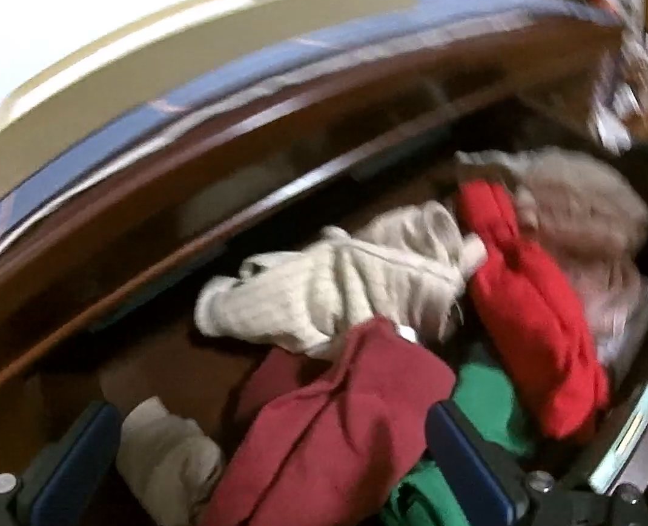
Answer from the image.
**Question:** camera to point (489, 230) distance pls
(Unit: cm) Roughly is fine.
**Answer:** Approximately 22 cm.

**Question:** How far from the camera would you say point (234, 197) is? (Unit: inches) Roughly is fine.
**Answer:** Approximately 7 in.

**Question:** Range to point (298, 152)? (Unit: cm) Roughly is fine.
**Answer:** Approximately 18 cm.

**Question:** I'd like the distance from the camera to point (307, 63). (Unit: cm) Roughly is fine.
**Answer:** Approximately 17 cm.

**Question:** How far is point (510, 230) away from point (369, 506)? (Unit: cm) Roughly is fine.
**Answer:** Approximately 18 cm.

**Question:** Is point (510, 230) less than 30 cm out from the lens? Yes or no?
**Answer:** Yes.

